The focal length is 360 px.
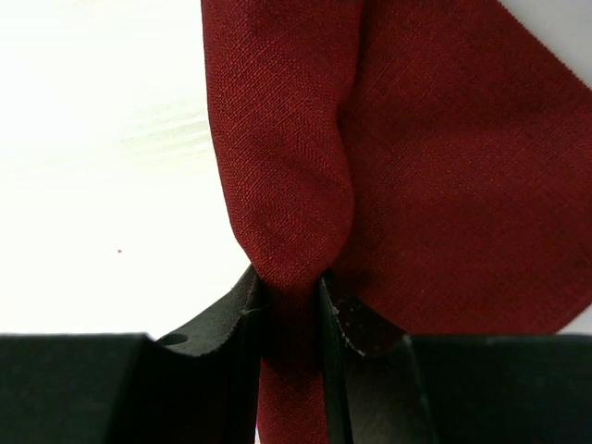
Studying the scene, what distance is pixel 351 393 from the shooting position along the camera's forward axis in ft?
0.210

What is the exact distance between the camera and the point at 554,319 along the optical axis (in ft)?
0.445

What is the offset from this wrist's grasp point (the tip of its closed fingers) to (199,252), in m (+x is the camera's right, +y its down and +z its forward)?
(-0.042, -0.007, 0.017)

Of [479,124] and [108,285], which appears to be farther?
[108,285]

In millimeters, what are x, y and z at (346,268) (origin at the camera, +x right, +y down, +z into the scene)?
(20, 18, 141)

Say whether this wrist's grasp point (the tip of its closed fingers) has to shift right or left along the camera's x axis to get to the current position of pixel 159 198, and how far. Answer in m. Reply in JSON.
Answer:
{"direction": "left", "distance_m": 0.059}

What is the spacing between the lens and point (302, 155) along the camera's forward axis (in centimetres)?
11.4

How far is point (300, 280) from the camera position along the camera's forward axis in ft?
0.389

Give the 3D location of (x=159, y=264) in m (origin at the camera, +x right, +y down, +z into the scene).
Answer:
(-0.064, 0.020, 0.172)

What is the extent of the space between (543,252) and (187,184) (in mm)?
144

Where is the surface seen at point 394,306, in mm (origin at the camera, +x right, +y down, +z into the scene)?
(40, 34, 144)

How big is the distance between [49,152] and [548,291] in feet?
0.728

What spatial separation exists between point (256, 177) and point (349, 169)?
4.0 cm

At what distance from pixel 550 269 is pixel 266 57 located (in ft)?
0.413

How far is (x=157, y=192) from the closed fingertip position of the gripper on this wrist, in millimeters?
71

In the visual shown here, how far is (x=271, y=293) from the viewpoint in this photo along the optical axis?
120mm

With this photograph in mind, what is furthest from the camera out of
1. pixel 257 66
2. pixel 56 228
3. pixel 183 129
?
pixel 56 228

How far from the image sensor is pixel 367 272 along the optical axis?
5.58 inches

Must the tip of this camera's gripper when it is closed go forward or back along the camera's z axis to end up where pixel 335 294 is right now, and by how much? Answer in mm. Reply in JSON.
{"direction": "back", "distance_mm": 37}

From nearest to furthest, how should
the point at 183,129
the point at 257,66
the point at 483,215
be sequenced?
the point at 257,66, the point at 483,215, the point at 183,129

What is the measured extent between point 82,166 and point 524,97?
18.4cm

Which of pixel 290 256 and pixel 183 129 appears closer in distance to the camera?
pixel 290 256

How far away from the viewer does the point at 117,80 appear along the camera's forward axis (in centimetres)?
15.4

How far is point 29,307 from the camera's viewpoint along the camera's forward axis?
0.195 m

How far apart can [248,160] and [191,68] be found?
6.1 centimetres

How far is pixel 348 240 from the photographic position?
5.50 inches

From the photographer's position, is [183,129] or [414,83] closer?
[414,83]
